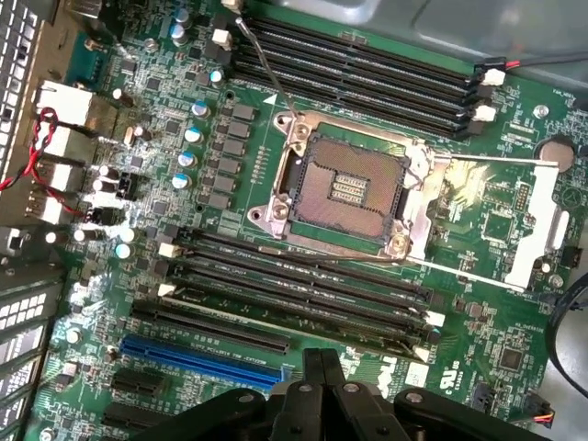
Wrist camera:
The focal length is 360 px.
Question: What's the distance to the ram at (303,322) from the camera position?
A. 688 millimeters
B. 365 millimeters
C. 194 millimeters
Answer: C.

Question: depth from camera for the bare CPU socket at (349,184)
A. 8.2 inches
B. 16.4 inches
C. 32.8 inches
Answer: A.

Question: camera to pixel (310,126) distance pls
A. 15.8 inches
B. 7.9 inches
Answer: B.

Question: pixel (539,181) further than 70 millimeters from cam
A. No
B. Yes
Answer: B.

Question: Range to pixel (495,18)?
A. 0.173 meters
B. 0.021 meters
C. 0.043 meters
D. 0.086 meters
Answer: A.

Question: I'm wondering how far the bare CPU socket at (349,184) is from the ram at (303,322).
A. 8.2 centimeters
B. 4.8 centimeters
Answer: A.

